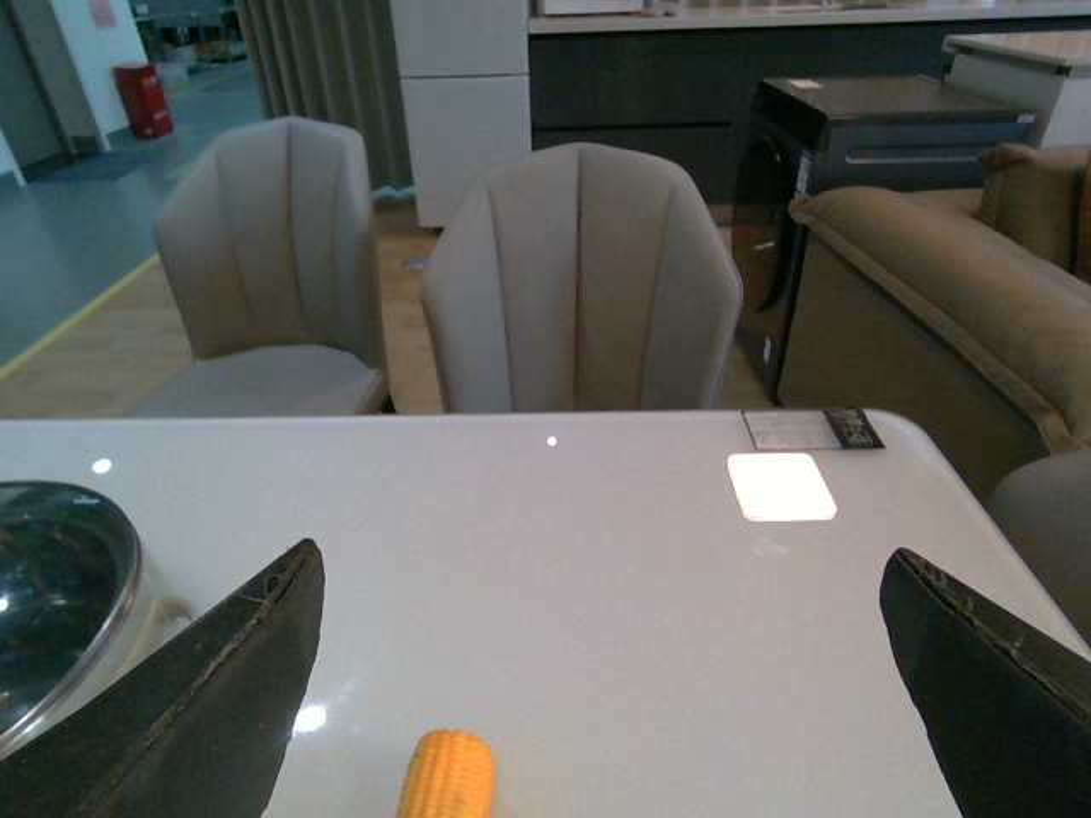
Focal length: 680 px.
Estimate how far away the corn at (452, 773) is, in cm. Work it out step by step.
Real size ≈ 4.8 cm
Endpoints: (408, 773), (493, 773)
Size in pixels = 493 − 408 = 85 px
Depth = focal length × real size ÷ size in pixels = 680 × 4.8 ÷ 85 = 38.4 cm
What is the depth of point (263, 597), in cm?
8.4
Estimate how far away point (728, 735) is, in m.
0.457
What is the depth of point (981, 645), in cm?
8.0
